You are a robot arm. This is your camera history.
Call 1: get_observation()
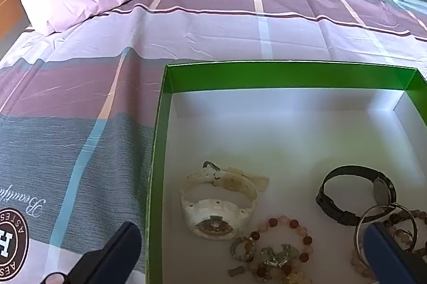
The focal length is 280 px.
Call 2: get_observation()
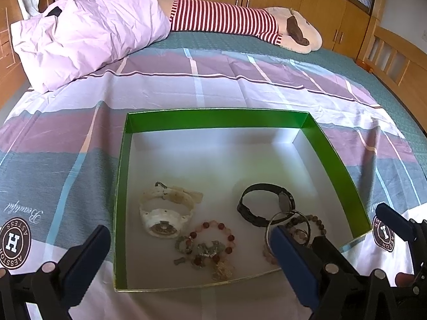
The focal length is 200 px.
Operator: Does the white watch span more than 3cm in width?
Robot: Yes
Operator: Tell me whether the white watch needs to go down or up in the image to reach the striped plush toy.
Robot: up
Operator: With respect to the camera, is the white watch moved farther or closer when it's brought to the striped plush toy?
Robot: farther
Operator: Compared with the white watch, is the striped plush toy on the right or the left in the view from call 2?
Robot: right
